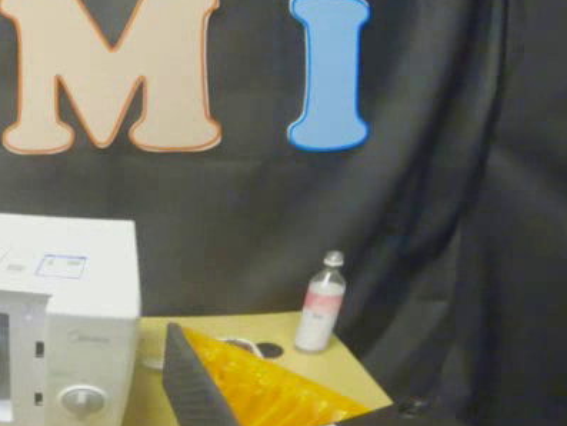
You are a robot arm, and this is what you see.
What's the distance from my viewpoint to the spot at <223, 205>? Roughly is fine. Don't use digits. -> Seven hundred seventy-seven millimetres.
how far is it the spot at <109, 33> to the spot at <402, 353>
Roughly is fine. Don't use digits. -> Nine hundred eighty-nine millimetres.
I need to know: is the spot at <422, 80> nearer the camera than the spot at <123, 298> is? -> No.
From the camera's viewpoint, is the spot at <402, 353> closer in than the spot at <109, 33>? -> No.
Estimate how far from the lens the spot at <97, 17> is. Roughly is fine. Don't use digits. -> Six hundred twenty millimetres.
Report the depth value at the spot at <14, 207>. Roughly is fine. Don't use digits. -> Six hundred sixty-nine millimetres.
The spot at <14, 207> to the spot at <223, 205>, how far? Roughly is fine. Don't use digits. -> Three hundred fifty-nine millimetres.
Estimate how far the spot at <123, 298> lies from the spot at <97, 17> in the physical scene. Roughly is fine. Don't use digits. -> Five hundred twenty-one millimetres.
